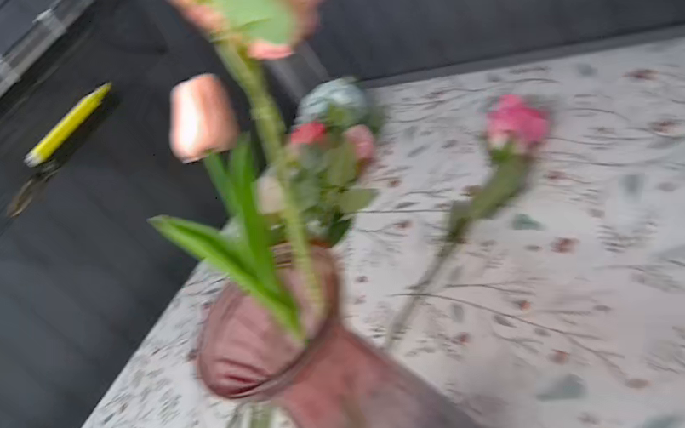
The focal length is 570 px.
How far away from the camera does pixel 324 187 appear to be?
73.8 centimetres

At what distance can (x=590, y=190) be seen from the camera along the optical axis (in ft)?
1.789

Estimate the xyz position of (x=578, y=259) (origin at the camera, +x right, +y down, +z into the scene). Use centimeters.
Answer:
(18.1, 3.4, 50.4)

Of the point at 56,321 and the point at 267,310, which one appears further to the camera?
the point at 56,321

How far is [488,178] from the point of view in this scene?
59.2 cm

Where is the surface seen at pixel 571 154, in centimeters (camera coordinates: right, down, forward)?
(20.5, -5.3, 58.6)

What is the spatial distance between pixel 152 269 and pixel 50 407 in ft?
0.774

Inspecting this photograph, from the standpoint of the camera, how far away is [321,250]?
31.8cm

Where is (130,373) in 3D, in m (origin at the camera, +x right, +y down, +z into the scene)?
(-0.297, 0.206, 0.752)

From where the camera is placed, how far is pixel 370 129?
0.785 meters

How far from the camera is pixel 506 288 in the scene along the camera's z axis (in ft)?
1.709

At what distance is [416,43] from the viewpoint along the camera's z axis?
0.856 metres

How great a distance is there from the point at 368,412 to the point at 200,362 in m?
0.097

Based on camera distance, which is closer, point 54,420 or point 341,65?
point 54,420

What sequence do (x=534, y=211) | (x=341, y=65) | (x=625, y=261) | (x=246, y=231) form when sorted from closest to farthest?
(x=246, y=231), (x=625, y=261), (x=534, y=211), (x=341, y=65)

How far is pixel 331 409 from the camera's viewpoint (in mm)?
307

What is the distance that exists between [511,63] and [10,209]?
65.8cm

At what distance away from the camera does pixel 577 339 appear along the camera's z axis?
0.460 meters

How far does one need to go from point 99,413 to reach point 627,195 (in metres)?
0.652

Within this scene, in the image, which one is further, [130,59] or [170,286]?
[170,286]

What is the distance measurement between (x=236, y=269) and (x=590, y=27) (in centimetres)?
54.7

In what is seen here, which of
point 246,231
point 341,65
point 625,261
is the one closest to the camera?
point 246,231
